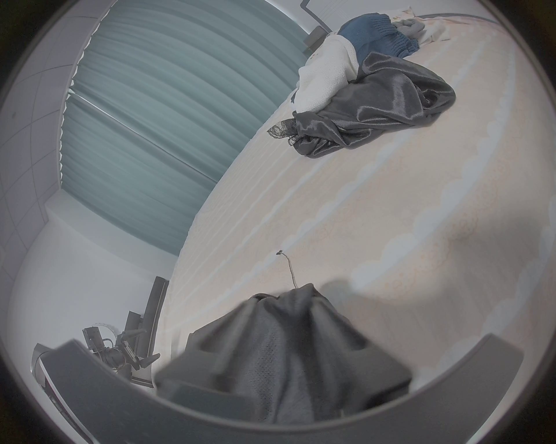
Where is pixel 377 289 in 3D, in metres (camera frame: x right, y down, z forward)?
(0.066, 0.044, 0.083)

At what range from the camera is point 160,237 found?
75.95 inches

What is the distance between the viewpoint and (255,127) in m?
1.275

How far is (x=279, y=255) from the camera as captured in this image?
0.574 feet

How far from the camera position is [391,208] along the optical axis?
9.9 cm

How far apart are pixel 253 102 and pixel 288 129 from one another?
51.84 inches

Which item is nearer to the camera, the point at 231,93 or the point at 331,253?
the point at 331,253

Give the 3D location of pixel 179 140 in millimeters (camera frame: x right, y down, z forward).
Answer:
(-970, -809, 1209)

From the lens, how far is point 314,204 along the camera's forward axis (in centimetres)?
17.1

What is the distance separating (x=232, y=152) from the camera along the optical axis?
1.395 m

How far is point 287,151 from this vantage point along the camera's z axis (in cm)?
31.8

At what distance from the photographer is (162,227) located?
182.5 cm

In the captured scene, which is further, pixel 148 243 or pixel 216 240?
pixel 148 243

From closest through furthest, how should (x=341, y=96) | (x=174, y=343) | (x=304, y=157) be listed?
1. (x=341, y=96)
2. (x=304, y=157)
3. (x=174, y=343)

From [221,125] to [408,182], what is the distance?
61.16 inches

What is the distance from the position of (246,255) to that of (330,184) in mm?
163

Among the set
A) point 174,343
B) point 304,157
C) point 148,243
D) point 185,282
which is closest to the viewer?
point 304,157

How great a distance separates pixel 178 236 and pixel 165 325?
1777 millimetres

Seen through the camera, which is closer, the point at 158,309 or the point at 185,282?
the point at 185,282

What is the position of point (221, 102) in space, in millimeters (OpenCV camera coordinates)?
(-498, -1080, 1077)

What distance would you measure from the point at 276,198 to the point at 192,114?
4.922 ft

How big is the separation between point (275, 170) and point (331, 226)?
8.52 inches

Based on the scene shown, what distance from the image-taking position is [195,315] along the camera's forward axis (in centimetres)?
29.2
